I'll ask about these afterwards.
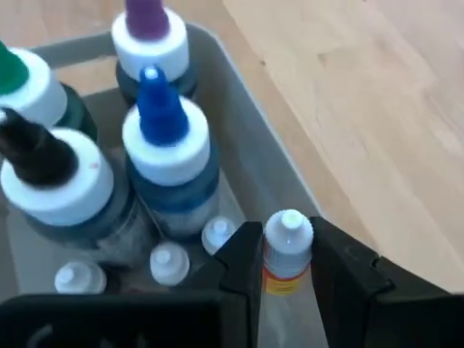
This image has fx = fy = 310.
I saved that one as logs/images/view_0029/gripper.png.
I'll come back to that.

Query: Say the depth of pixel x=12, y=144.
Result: 7.9 cm
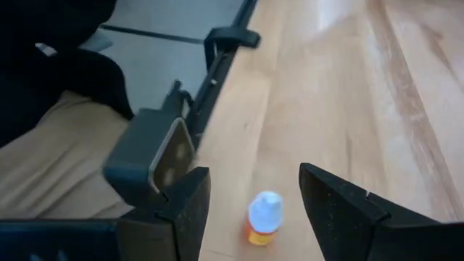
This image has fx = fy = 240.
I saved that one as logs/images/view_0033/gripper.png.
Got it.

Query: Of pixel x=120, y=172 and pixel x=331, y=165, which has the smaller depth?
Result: pixel x=120, y=172
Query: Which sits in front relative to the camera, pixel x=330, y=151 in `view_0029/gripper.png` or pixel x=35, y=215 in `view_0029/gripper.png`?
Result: pixel x=35, y=215 in `view_0029/gripper.png`
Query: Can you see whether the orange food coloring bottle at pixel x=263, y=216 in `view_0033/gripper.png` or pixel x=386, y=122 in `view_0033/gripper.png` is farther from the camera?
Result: pixel x=386, y=122 in `view_0033/gripper.png`
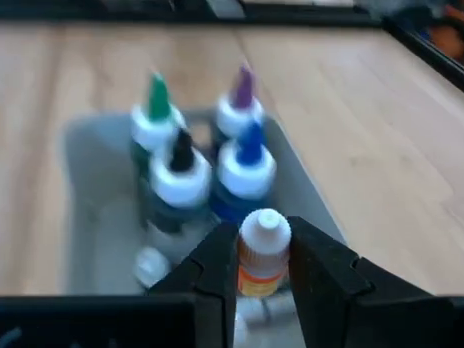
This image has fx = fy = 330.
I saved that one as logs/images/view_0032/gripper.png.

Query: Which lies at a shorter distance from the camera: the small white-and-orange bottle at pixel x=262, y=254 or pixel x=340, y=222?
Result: the small white-and-orange bottle at pixel x=262, y=254
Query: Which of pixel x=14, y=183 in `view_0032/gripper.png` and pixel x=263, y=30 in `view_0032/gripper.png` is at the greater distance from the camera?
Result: pixel x=263, y=30 in `view_0032/gripper.png`
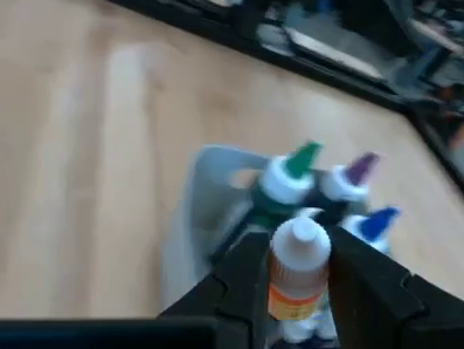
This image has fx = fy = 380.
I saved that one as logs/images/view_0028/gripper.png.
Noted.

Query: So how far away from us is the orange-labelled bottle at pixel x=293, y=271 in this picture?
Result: 9.1 cm
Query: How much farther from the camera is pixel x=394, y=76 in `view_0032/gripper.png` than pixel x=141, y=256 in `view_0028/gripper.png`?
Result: 21.4 cm
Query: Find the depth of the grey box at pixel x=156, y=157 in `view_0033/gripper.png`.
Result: 11.0 cm
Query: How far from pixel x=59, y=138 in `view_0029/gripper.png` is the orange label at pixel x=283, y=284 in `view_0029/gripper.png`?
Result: 8.2 cm
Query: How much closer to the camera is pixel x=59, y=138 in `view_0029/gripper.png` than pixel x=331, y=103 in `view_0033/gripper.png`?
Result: 11.8 cm
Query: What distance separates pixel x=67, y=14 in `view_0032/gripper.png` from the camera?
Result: 44.1 cm
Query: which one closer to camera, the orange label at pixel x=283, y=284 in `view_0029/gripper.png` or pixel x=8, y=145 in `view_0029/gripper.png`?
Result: pixel x=8, y=145 in `view_0029/gripper.png`
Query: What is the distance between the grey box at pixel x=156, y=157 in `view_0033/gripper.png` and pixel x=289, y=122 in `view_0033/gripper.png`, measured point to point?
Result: 12.0 cm
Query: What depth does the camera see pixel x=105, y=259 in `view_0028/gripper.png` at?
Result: 24.4 cm
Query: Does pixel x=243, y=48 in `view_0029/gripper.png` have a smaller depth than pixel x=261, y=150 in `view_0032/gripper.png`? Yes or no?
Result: no
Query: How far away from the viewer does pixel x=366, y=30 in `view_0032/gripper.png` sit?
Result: 57.7 cm
